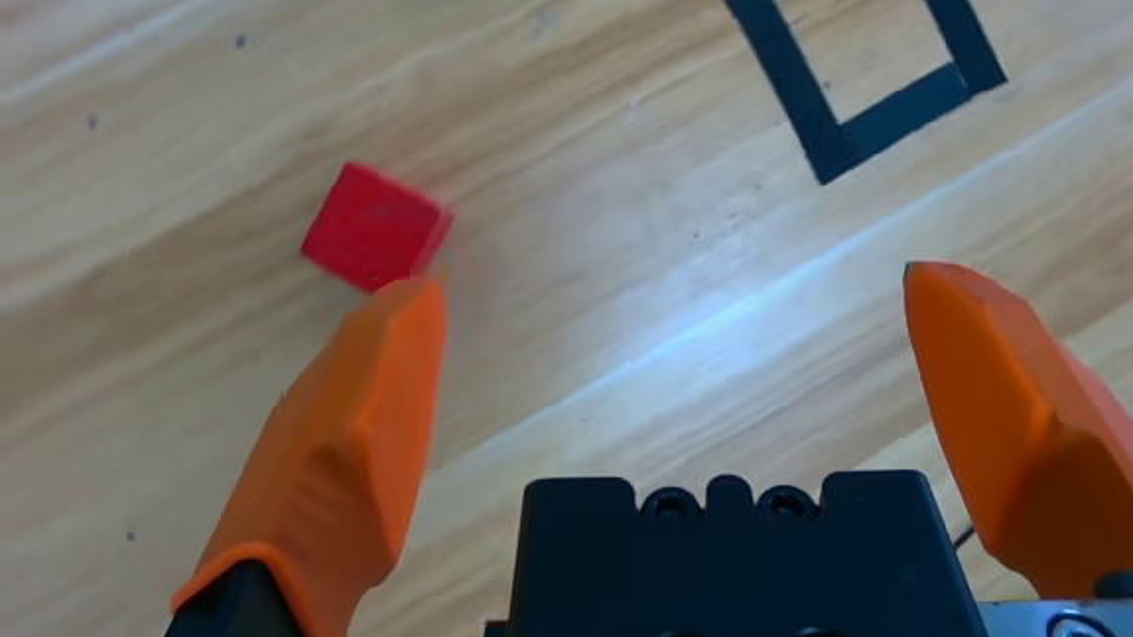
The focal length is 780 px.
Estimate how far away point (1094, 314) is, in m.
0.36
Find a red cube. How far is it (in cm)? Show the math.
Position in the image: (379, 229)
Edges: (323, 204), (428, 261)
Size in pixels = sqrt((428 - 323)**2 + (261 - 204)**2) = 119 px
Real size ~ 4.3 cm
Depth = focal length * real size / size in pixels = 780 * 4.3 / 119 = 28.2 cm
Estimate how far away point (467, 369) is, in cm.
33.0
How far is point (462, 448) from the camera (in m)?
0.33
